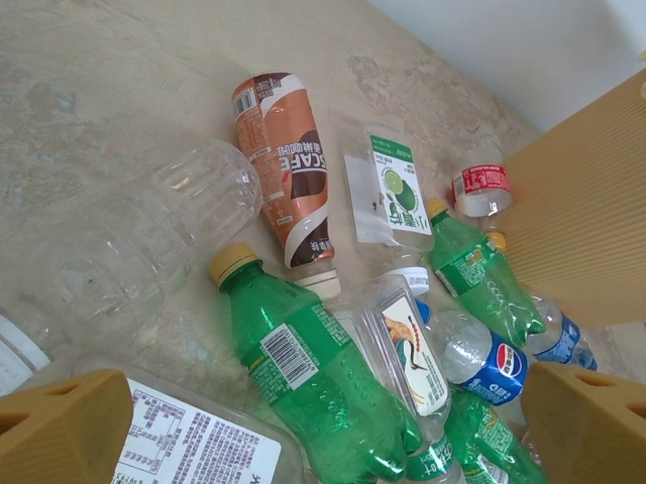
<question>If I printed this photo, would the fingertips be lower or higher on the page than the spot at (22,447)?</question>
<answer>Higher.</answer>
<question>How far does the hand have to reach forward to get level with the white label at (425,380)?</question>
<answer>~4.7 in.</answer>
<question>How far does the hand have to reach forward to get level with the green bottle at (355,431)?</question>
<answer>~2.7 in.</answer>
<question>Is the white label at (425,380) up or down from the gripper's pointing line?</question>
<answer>Down.</answer>
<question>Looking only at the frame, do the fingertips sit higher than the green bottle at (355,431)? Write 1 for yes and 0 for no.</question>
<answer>1.</answer>
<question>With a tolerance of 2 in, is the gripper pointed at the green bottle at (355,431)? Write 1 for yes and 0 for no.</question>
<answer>0</answer>
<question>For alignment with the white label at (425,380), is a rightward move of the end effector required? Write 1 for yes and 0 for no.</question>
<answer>1</answer>
